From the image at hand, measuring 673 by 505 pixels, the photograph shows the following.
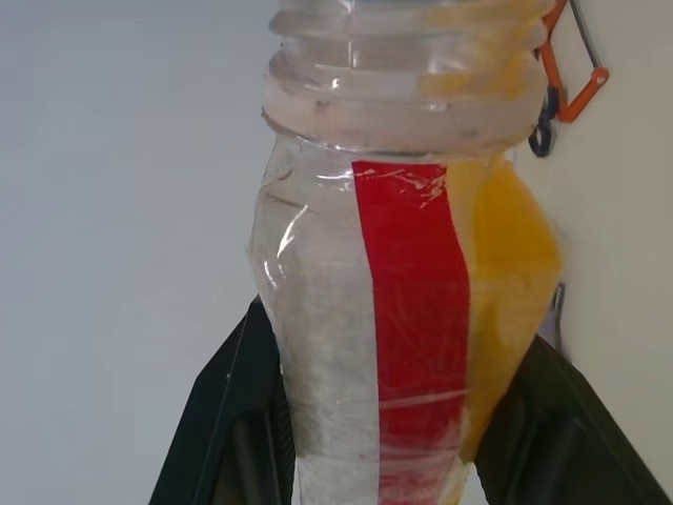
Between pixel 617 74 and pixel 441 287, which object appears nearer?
pixel 441 287

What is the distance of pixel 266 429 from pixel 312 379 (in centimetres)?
1.0

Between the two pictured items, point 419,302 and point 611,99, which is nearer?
point 419,302

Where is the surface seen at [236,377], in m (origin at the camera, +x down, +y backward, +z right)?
(0.019, -0.065, -0.016)

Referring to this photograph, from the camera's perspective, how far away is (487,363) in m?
0.06

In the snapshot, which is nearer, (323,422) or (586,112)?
(323,422)

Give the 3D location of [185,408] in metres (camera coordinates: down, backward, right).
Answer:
(0.023, -0.061, -0.023)

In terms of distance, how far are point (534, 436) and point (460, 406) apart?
11mm

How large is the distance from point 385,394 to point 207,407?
0.03 m

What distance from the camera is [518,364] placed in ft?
0.21

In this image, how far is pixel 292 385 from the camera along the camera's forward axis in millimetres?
67

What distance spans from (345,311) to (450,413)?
0.02 meters

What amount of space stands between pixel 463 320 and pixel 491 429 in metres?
0.03

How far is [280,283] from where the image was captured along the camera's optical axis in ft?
0.20

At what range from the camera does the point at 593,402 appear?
2.47 inches

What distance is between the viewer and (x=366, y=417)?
2.61 inches

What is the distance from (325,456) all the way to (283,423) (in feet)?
0.04

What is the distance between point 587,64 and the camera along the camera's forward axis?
0.43 m

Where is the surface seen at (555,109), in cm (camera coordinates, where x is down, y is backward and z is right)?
(-16.9, -47.5, 25.0)

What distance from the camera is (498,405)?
0.07 m

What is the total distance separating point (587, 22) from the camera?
0.44 meters
